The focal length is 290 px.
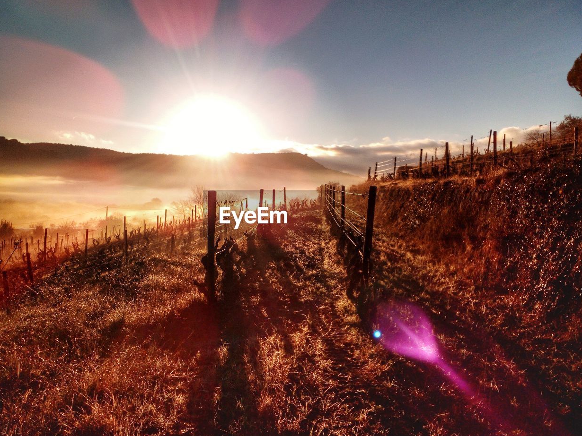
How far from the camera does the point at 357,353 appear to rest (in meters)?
4.99

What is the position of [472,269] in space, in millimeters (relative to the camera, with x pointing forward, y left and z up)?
(7292, -4617, -1321)

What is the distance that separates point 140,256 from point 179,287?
7.61 meters

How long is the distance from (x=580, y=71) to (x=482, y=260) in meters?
35.6

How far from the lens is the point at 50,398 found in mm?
3813

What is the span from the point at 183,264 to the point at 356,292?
682 cm

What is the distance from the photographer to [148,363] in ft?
14.9

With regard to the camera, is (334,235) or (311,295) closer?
(311,295)

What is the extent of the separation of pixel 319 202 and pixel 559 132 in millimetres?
26309

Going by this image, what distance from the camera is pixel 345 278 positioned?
8.91m

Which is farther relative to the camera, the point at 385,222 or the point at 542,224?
the point at 385,222

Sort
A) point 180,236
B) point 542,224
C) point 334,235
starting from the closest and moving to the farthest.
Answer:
1. point 542,224
2. point 334,235
3. point 180,236

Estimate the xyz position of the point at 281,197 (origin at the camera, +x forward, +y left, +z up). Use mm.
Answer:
(40081, 1270, 2885)

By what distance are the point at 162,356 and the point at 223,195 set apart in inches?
1559

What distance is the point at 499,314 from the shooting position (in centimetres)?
557

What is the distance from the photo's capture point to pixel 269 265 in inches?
423

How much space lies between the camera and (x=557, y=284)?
17.5 feet

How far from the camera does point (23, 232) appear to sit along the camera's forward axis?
48.9 metres

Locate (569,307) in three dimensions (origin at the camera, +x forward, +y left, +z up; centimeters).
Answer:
(498, -484, -156)

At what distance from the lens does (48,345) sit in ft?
17.5

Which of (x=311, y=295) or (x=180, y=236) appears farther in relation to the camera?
(x=180, y=236)

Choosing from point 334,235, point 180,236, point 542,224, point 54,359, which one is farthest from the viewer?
point 180,236

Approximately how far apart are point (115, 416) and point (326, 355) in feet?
10.1
